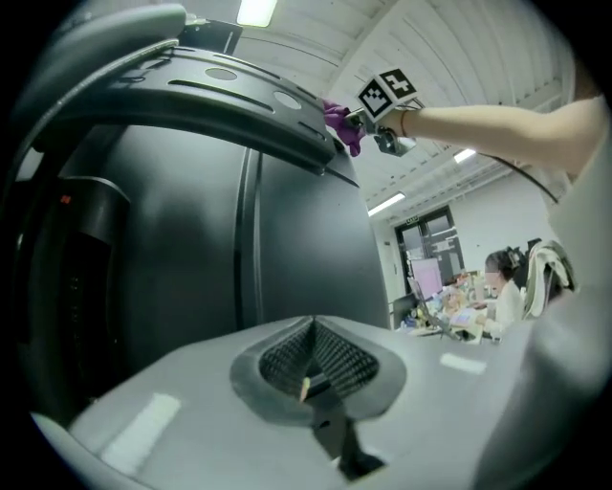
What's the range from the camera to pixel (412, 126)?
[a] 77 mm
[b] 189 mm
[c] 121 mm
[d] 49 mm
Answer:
[b]
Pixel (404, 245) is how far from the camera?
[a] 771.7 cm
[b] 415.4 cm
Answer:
[b]
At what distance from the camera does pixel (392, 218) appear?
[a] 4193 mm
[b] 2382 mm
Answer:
[a]
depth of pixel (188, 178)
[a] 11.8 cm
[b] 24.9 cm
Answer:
[a]
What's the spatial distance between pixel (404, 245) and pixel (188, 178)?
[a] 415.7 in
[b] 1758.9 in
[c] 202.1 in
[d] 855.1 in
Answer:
[c]
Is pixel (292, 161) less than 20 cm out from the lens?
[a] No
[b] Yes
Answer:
[b]
